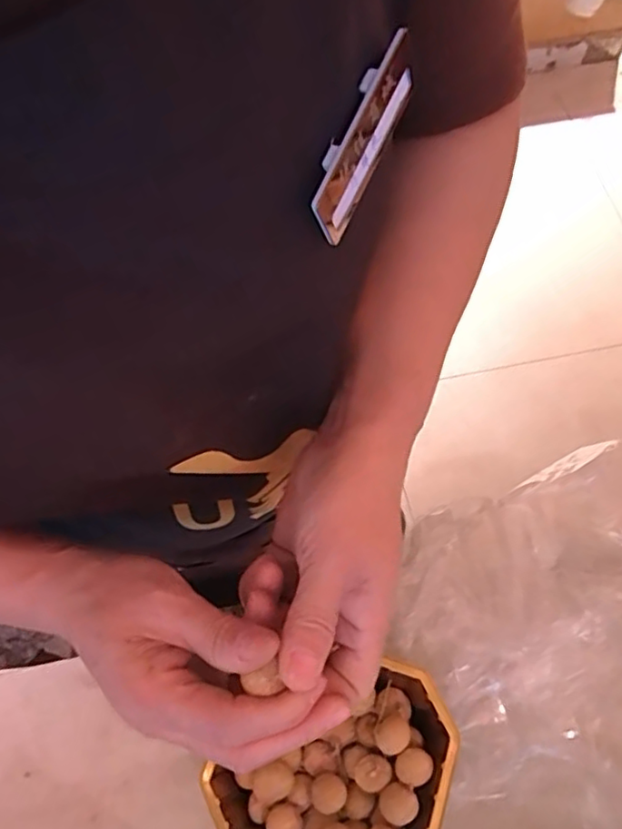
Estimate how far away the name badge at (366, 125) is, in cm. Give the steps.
Opposite edges: (407, 34), (316, 223)
Actual size ≈ 7.4 cm
Size in pixels = √((407 - 316)² + (223 - 34)²) = 210 px
Focal length ≈ 620 px
Depth = focal length · actual size / size in pixels = 620 · 7.4 / 210 = 21.8 cm
